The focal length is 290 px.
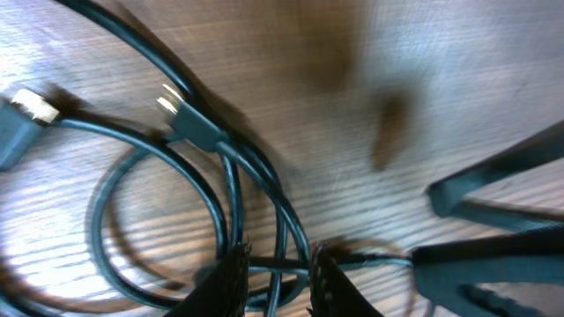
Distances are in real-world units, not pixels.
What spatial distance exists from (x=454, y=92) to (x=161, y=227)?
165 mm

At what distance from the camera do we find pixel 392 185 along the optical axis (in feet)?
0.531

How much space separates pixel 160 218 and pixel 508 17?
20.3 centimetres

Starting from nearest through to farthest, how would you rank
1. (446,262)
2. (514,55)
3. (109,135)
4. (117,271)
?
(446,262) → (109,135) → (117,271) → (514,55)

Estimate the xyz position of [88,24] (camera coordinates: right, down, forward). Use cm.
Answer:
(-6.7, -4.7, 9.8)

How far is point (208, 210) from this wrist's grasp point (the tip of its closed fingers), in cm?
5.2

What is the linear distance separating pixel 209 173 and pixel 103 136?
4.4 centimetres

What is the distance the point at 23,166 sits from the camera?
0.346 feet

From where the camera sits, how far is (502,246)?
76mm

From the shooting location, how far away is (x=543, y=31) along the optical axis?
0.526 feet

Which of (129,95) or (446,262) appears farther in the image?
(129,95)

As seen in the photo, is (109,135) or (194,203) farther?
(194,203)

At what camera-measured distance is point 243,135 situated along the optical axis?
0.127 m

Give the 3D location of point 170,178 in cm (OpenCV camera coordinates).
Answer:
(-4.8, 0.8, 12.3)

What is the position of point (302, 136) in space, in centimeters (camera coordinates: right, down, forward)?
(0.9, -1.0, 13.6)

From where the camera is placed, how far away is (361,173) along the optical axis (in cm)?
15.3

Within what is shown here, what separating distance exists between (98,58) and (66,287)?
0.326 feet

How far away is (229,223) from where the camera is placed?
0.450 ft

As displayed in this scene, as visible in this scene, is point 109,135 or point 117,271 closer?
point 109,135

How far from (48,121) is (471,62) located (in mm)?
197

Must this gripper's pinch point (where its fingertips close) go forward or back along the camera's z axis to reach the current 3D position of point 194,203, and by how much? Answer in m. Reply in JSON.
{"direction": "forward", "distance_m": 0.035}

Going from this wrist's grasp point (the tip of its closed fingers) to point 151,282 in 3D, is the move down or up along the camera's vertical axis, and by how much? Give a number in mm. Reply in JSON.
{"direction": "down", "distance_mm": 25}

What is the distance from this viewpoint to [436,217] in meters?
0.181

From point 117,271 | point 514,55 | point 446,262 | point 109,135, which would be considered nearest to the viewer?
point 446,262

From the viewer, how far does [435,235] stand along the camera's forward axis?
186 millimetres

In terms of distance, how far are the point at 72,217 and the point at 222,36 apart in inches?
3.77

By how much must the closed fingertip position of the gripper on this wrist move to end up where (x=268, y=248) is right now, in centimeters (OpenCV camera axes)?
(-0.7, 1.3, 5.4)
